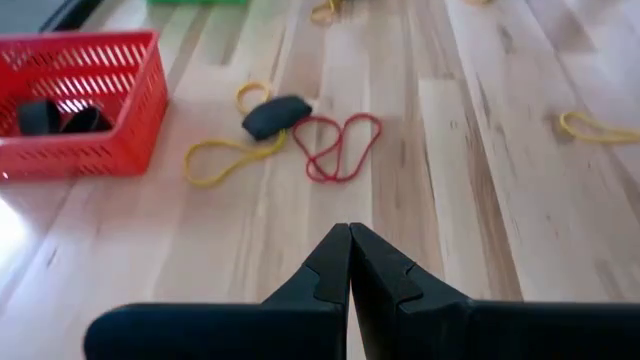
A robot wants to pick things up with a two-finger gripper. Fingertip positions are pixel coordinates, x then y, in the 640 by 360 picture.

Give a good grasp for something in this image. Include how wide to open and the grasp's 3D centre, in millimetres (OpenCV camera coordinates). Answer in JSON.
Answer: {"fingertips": [[228, 143], [323, 100]], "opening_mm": 88, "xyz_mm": [-36, -51, 266]}

